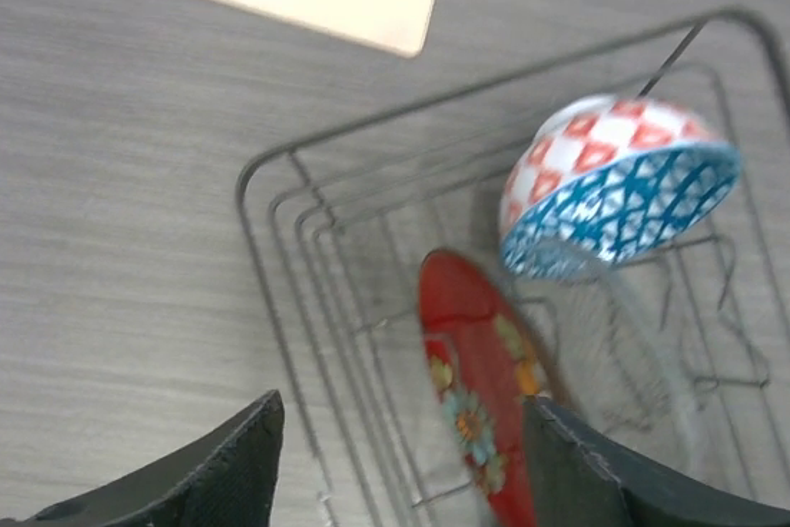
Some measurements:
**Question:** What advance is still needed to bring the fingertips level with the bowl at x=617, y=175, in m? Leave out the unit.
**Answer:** 0.123

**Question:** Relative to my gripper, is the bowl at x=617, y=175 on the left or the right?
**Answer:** right

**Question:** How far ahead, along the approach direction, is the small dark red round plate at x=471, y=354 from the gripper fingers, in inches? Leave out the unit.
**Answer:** 3.8

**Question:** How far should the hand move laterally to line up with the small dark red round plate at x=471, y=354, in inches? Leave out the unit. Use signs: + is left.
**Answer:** -1.2

